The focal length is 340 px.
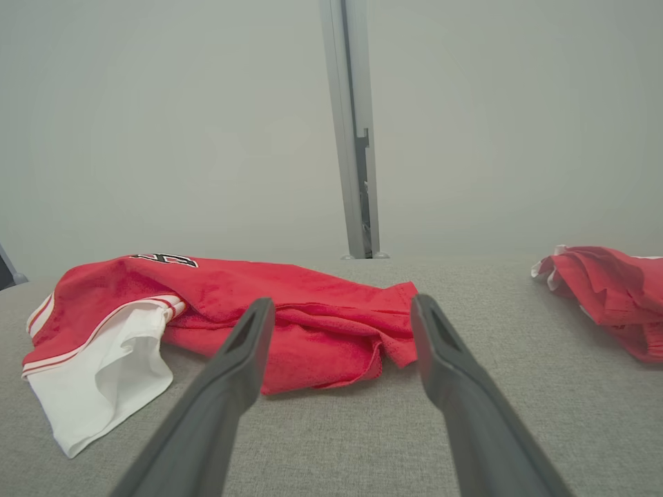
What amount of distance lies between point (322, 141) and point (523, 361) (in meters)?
0.550

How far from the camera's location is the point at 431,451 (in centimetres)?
18.5

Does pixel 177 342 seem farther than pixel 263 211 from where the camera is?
No

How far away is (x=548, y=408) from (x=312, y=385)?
0.493 feet

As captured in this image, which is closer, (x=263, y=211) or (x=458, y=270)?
(x=458, y=270)

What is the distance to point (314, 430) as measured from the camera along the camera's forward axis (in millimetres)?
207

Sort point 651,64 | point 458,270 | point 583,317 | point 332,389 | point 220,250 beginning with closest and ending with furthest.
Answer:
point 332,389 < point 583,317 < point 458,270 < point 651,64 < point 220,250

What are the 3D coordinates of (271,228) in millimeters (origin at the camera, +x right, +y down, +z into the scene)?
(-134, -43, 771)

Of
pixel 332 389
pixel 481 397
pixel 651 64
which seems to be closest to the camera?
pixel 481 397

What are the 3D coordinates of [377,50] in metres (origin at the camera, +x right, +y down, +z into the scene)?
(0.078, -0.340, 0.607)

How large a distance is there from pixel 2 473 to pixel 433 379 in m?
0.299

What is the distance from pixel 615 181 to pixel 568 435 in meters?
0.618

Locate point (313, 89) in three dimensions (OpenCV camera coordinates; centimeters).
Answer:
(-3.4, -29.0, 64.6)

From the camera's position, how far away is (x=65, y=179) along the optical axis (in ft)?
2.641

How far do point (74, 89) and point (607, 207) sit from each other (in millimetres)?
1075

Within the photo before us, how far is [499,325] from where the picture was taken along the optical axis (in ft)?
0.921

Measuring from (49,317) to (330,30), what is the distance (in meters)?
0.589

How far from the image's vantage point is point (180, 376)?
0.266m

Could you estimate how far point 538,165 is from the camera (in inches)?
24.63

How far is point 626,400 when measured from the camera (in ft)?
0.653

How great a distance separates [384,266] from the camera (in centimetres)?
42.5

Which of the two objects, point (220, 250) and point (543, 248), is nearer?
point (543, 248)

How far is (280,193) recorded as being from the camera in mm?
735
